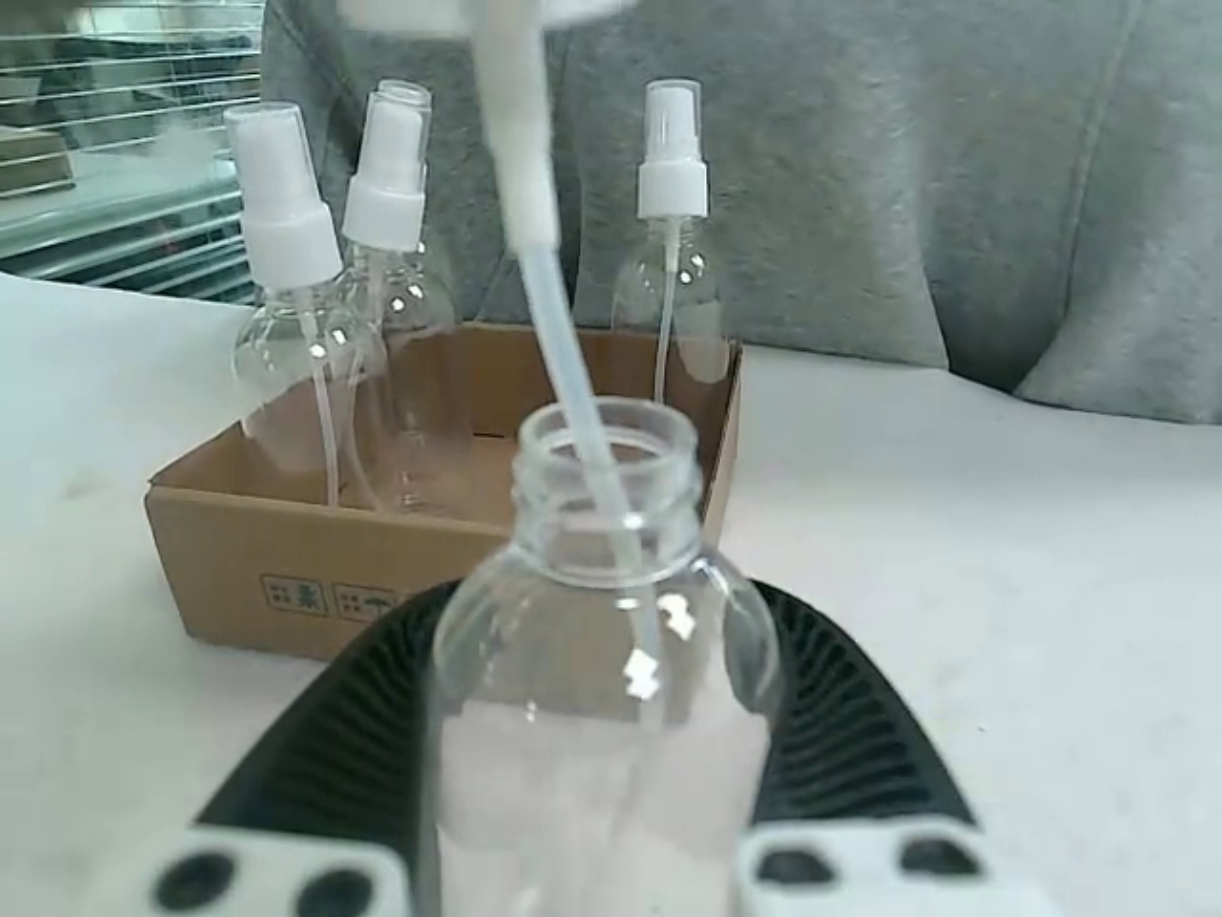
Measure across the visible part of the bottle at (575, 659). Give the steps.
Real span: about 4.5 cm
Opposite edges: (434, 650), (779, 672)
Apparent span = sqrt((779 - 434)^2 + (672 - 650)^2) = 346 px
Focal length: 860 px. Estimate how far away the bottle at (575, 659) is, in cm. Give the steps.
Depth = focal length * real span / apparent span = 860 * 4.5 / 346 = 11.2 cm
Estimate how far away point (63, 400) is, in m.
0.44
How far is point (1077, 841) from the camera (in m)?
0.22
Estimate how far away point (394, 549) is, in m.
0.24
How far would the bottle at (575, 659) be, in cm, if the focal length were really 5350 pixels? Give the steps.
Depth = focal length * real span / apparent span = 5350 * 4.5 / 346 = 69.6 cm
